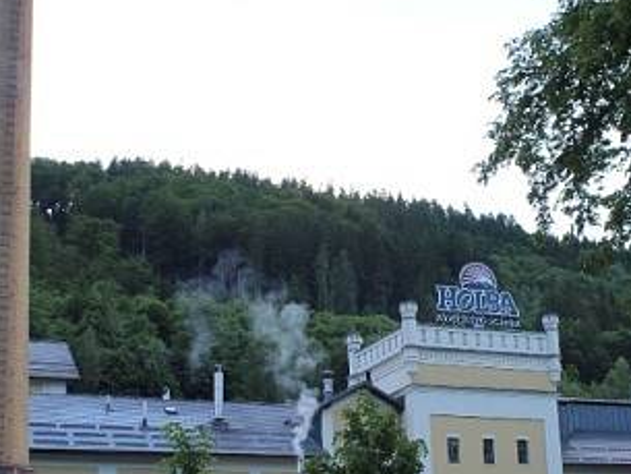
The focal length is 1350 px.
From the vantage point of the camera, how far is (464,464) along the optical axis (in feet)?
186

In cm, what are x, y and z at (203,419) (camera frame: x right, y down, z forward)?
(-583, 955, 7099)

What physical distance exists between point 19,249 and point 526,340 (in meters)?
23.6

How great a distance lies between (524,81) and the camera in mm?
23414

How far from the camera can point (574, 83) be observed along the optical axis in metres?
22.1

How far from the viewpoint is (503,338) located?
59148 millimetres

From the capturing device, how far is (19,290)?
153 feet

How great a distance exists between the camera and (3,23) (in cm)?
4712

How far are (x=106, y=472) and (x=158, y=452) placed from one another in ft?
8.64

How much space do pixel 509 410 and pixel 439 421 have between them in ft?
11.9

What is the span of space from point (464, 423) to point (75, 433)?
1926 cm

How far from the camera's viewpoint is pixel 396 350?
190ft

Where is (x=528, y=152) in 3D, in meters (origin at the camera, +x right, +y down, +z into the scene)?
(3.71, -1.48, 23.35)

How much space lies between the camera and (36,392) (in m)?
73.3

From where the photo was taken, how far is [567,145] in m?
22.9

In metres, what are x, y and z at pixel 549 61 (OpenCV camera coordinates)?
(3.90, -2.93, 22.34)
